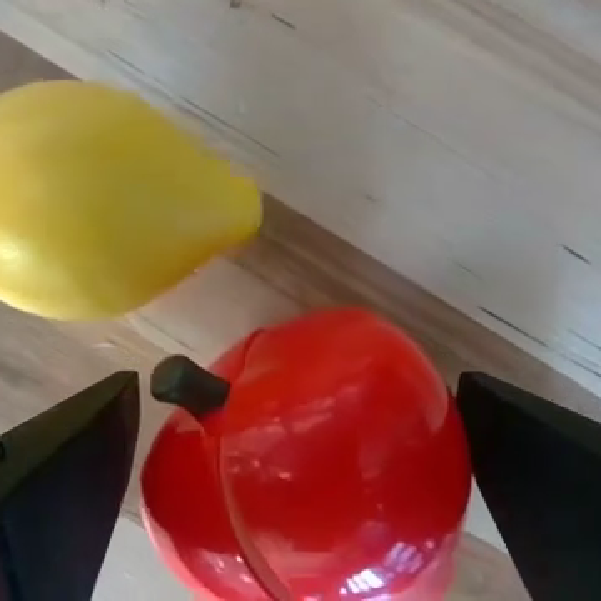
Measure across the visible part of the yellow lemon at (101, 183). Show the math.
True span ≈ 4.2 cm
Edge pixels: (11, 304), (156, 110)
Span in the image = √((156 - 11)² + (304 - 110)²) = 242 px
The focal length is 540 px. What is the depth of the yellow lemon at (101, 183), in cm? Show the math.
Depth = focal length × true span / span in the image = 540 × 4.2 / 242 = 9.4 cm
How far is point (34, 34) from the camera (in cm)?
12.0
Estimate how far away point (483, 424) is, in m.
0.10
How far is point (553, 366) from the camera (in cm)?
12.2
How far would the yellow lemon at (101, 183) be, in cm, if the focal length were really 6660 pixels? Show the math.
Depth = focal length × true span / span in the image = 6660 × 4.2 / 242 = 115.6 cm
